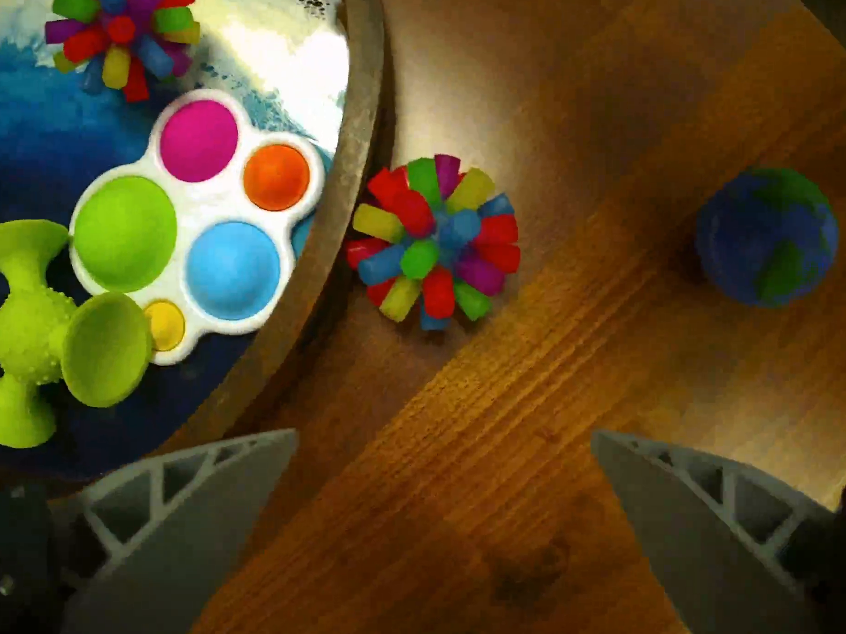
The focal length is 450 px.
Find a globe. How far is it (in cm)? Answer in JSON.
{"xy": [767, 239], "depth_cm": 17.4}
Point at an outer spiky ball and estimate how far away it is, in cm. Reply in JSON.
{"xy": [433, 239], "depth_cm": 17.4}
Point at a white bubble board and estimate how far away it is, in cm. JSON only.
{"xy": [197, 220], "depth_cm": 21.1}
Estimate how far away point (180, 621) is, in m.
0.068
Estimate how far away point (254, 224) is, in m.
0.212
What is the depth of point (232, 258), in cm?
20.6
